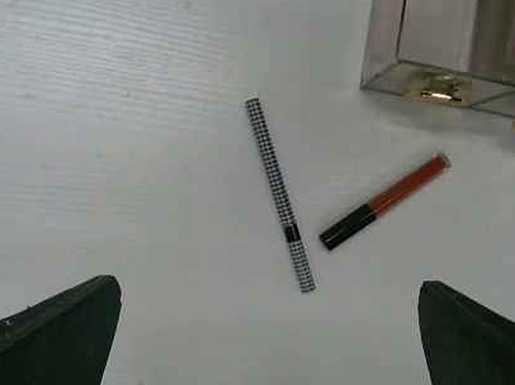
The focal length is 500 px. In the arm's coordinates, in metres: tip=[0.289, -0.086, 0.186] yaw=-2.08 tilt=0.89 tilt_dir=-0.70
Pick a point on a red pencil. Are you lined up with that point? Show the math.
Red pencil: at (383, 201)
Where the gripper would land if lowered vertically: (214, 254)
Offset right in the picture ≈ 0.110 m
Offset up in the picture ≈ 0.034 m
Picture right, in the arm's axes = (cos(yaw), sin(yaw)) = (cos(-2.08), sin(-2.08)) = (-0.487, -0.873)
Picture up, in the arm's axes = (-sin(yaw), cos(yaw)) = (0.873, -0.487)
Move = offset right * picture right + offset up * picture up = 0.110 * (-0.487, -0.873) + 0.034 * (0.873, -0.487) = (-0.024, -0.113) m
New position = tip + move = (0.289, -0.086) + (-0.024, -0.113) = (0.265, -0.199) m
Length of the move = sqrt((-0.024)^2 + (-0.113)^2) = 0.116 m
Lined up (within 0.02 m)? 0.116 >= 0.02, so no
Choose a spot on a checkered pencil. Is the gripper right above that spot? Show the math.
Checkered pencil: at (280, 193)
Where the gripper would land if lowered vertically: (214, 254)
Offset right in the picture ≈ 0.042 m
Offset up in the picture ≈ 0.040 m
Picture right, in the arm's axes = (cos(yaw), sin(yaw)) = (cos(-2.08), sin(-2.08)) = (-0.487, -0.873)
Picture up, in the arm's axes = (-sin(yaw), cos(yaw)) = (0.873, -0.487)
Move = offset right * picture right + offset up * picture up = 0.042 * (-0.487, -0.873) + 0.040 * (0.873, -0.487) = (0.014, -0.056) m
New position = tip + move = (0.289, -0.086) + (0.014, -0.056) = (0.303, -0.142) m
Length of the move = sqrt(0.014^2 + (-0.056)^2) = 0.058 m
Lined up (within 0.02 m)? 0.058 >= 0.02, so no
